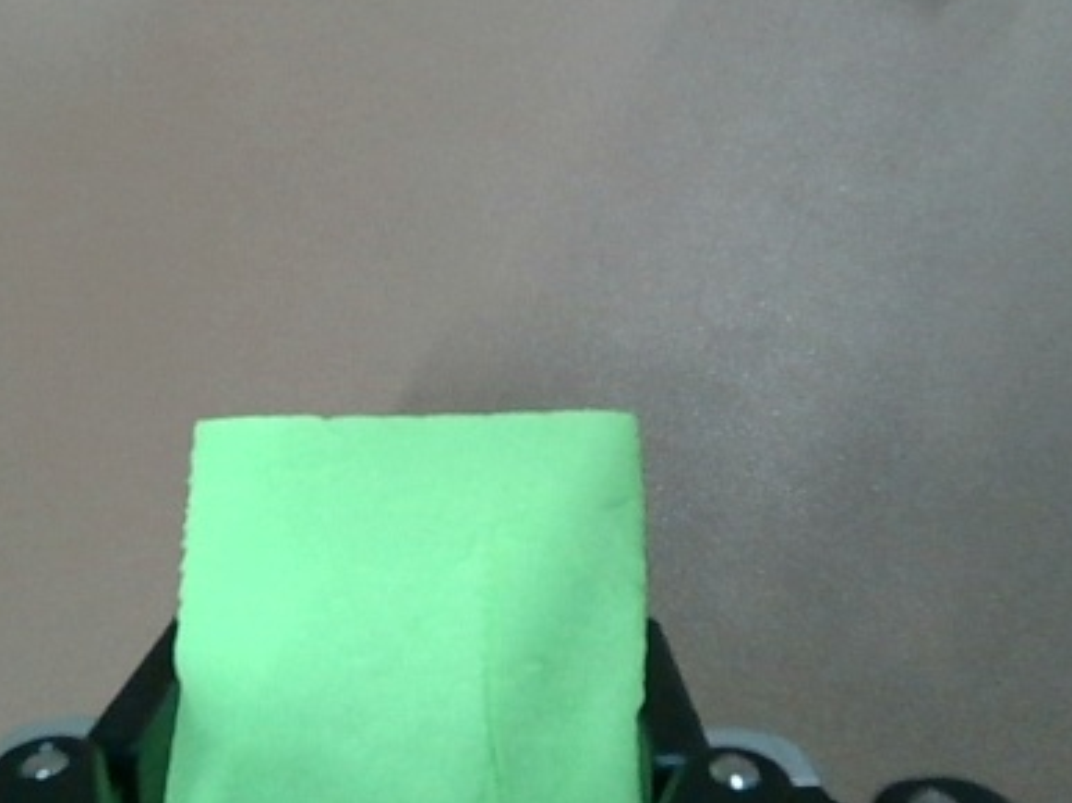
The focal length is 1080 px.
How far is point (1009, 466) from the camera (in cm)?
20.3
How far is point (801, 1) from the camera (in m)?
0.260
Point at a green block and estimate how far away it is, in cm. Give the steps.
Pixel: (411, 635)
Endpoints: (178, 670), (641, 670)
Size in the image = 641 - 178 = 463 px
Physical size ~ 5.7 cm
Distance from the camera = focal length * physical size / size in the image = 1080 * 5.7 / 463 = 13.3 cm
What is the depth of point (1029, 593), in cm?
19.2
